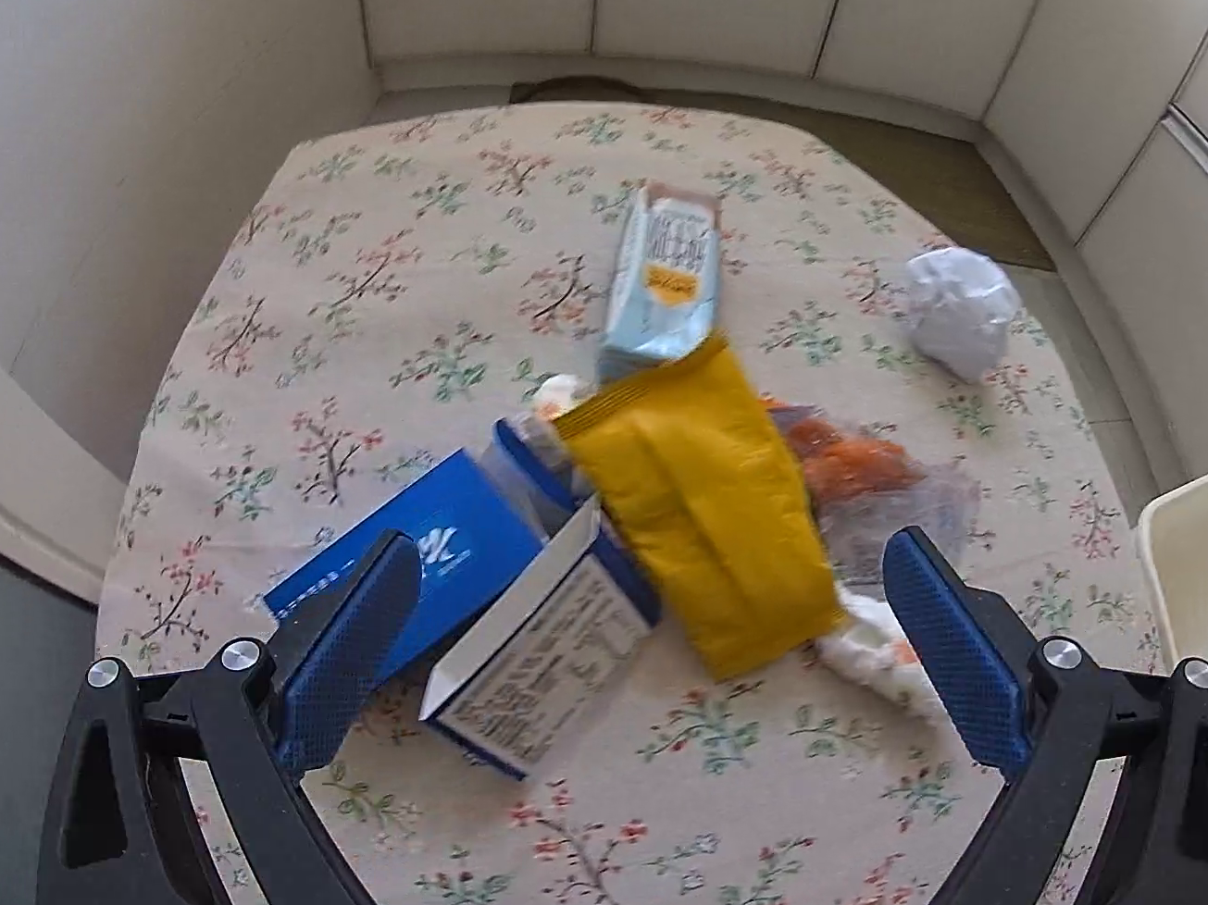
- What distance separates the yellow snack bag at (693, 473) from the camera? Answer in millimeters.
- 208 mm, roughly.
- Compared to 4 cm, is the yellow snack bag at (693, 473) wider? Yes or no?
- Yes.
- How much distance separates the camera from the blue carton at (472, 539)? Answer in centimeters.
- It's 19.5 cm away.
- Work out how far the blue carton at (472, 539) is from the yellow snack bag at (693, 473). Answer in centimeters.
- Close to 8.5 cm.
